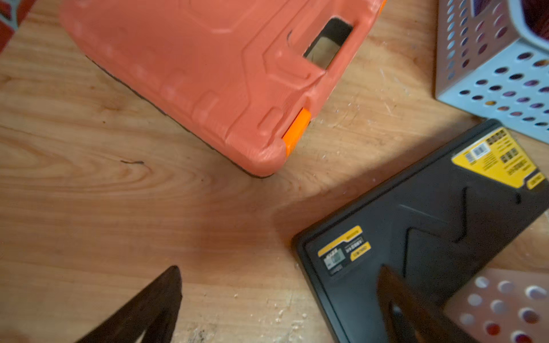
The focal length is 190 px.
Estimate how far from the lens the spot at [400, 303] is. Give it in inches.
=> 3.0 in or so.
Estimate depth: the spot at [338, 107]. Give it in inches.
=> It's roughly 8.0 in from the lens.
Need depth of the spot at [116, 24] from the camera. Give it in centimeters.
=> The camera is 12.9 cm from the spot at [116, 24].
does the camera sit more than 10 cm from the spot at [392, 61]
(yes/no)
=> yes
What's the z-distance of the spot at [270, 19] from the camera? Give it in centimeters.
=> Estimated at 14.7 cm.
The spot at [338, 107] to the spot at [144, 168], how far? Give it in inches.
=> Looks like 7.5 in.
